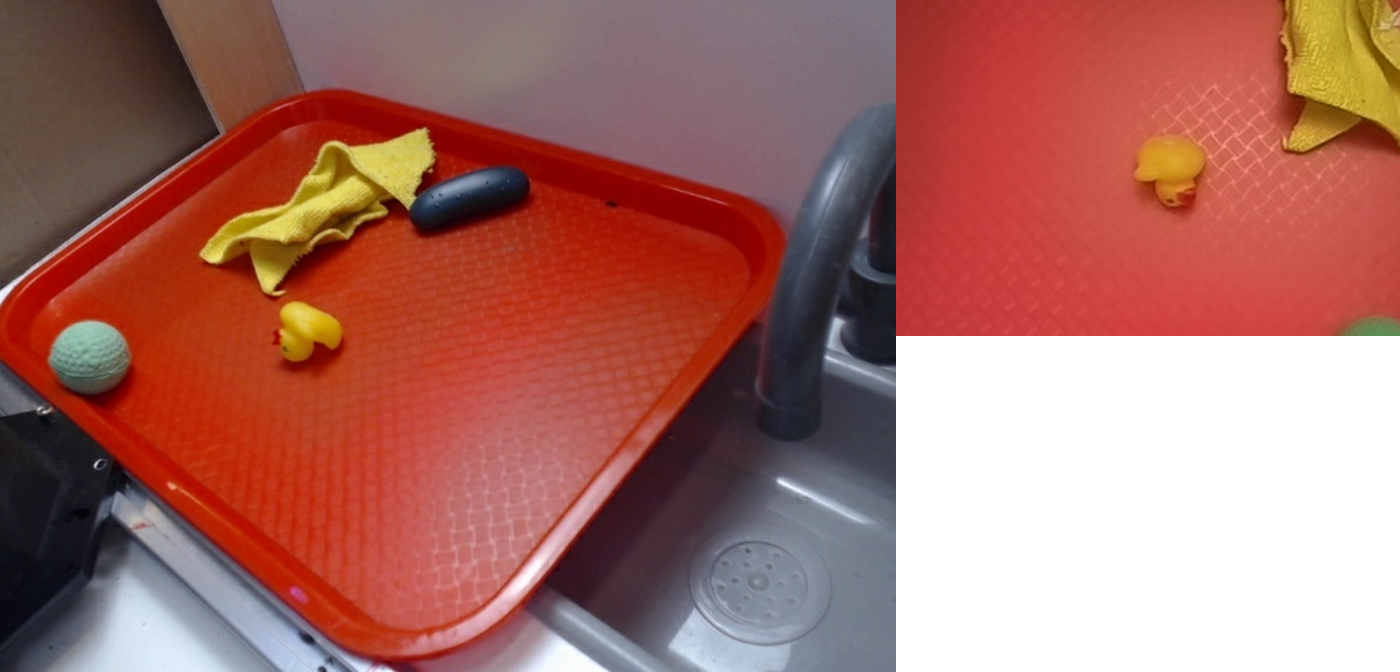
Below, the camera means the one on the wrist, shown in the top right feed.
### How wide should I open the fingers to get around the yellow duck at [1170, 168] (inches)?
1.2

### dist the crumpled yellow cloth at [1353, 32] to the yellow duck at [1170, 168] (inches)?
4.4

### Depth estimate for the crumpled yellow cloth at [1353, 32], please. Give it in inches.
11.3

### So how far away from us is the yellow duck at [1170, 168] in this picture (inches)?
11.1

